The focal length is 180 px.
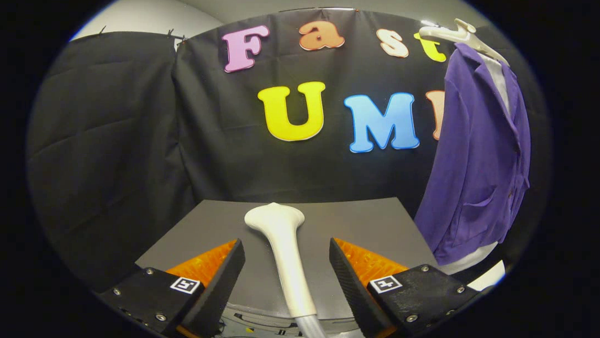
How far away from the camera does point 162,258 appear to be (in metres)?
0.24

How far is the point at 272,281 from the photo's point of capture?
0.23m

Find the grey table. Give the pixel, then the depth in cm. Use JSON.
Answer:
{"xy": [364, 224], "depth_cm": 34.1}

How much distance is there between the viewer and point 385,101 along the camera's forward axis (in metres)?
0.74

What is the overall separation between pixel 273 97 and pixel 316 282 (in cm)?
83.7

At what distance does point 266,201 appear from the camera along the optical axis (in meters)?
0.91

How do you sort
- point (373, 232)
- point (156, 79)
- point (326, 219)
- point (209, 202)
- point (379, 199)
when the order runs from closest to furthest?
point (373, 232) < point (326, 219) < point (379, 199) < point (209, 202) < point (156, 79)

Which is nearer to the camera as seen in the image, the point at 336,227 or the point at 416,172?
the point at 336,227

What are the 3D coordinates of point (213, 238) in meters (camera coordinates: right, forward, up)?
(-0.176, 0.320, -0.168)

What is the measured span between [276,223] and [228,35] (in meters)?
1.11

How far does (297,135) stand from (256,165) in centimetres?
26.1

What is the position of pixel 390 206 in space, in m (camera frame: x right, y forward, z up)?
(0.216, 0.386, -0.101)

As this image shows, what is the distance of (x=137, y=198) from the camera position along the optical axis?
0.55 metres

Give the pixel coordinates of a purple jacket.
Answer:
(480, 164)

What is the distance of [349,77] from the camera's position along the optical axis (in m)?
0.75

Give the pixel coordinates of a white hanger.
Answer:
[458, 34]

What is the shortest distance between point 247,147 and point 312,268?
71.7 cm

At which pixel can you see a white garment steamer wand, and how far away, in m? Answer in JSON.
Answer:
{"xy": [283, 251], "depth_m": 0.249}

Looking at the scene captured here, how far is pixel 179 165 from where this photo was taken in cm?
79.3

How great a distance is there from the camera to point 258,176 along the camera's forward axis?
34.67 inches

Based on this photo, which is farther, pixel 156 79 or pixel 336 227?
pixel 156 79
